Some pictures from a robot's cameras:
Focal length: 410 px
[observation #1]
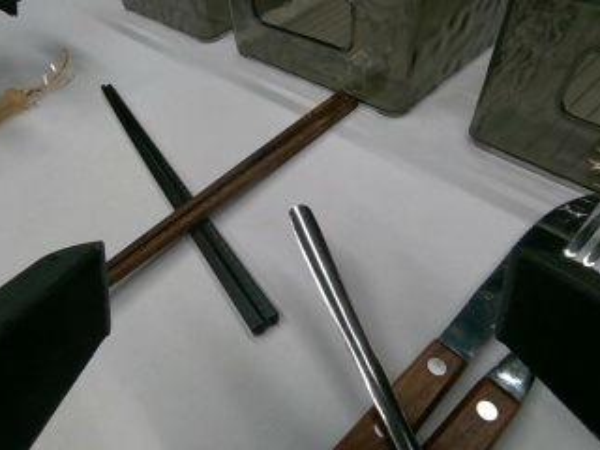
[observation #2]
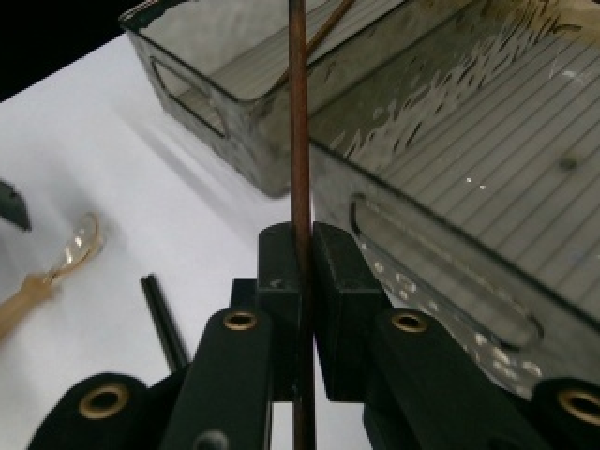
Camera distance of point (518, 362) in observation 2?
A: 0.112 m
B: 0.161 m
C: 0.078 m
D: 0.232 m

B

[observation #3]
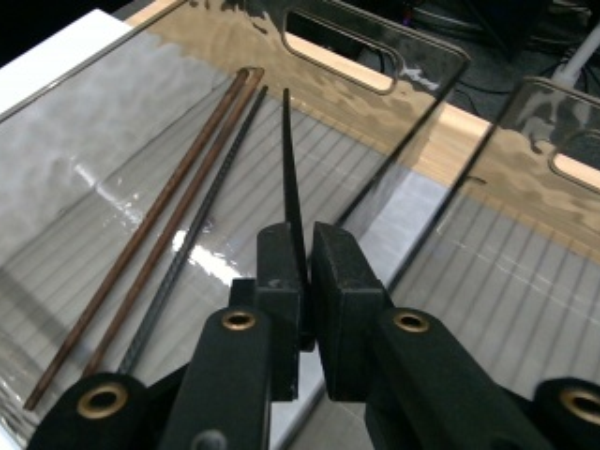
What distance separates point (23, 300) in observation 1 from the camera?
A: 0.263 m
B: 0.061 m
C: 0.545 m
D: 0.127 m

B

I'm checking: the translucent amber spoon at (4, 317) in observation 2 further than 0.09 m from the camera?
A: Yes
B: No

A

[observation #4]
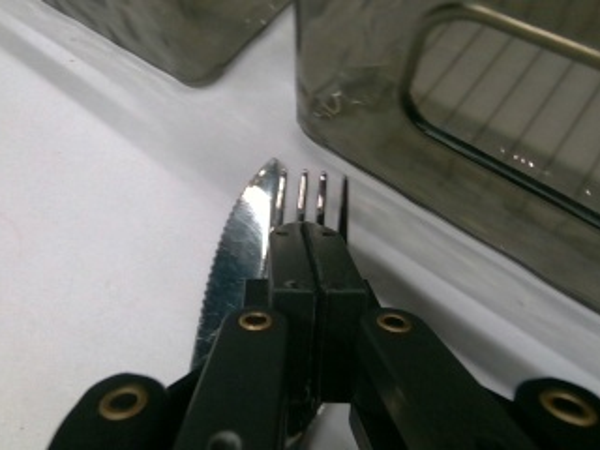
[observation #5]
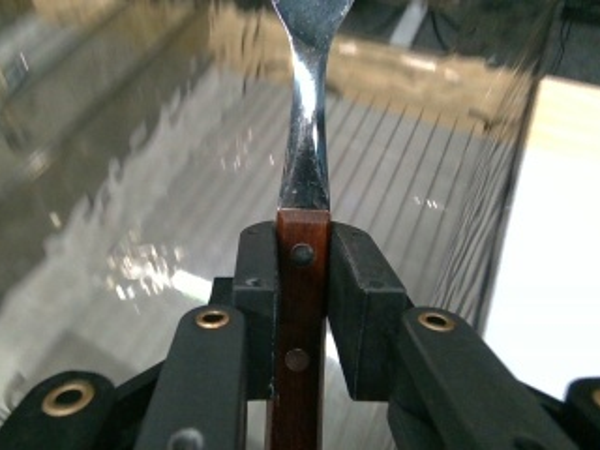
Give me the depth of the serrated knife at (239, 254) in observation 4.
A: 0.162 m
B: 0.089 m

B

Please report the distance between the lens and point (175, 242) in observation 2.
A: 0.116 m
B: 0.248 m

B

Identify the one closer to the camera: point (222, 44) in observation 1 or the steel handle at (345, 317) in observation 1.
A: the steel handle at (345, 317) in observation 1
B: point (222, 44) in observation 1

A

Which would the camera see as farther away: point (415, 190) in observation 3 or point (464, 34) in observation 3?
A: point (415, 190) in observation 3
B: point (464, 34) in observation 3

B

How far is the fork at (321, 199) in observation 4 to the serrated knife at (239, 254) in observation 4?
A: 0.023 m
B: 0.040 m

B

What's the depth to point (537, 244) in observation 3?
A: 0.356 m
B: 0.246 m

B

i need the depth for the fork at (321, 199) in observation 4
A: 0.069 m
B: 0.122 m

B

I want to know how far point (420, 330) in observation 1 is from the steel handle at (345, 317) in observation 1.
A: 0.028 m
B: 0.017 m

A

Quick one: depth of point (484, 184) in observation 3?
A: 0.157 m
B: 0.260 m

B

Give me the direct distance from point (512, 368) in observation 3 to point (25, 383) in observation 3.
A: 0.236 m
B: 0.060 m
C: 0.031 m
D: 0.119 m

A

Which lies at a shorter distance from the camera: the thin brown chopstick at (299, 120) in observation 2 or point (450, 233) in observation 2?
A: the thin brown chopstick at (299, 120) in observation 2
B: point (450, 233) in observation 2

A

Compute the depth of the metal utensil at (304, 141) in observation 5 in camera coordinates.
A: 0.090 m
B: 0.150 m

A

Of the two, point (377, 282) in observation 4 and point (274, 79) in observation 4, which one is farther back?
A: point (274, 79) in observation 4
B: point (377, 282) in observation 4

A

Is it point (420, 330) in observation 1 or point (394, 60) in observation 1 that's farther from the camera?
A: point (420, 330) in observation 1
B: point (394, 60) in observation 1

B

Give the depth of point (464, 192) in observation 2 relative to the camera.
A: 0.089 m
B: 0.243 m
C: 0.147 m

B

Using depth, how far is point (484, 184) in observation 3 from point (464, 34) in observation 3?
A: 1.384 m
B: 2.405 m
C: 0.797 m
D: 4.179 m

A

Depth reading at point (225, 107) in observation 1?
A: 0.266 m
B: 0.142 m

A

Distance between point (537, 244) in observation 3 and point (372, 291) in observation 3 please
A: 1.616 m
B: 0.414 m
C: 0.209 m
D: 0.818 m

C

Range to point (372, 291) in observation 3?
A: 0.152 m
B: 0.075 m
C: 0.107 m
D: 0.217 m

B

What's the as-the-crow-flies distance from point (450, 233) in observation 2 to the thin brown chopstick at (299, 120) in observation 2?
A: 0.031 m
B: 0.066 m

B

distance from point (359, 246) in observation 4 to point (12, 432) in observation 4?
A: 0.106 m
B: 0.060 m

A

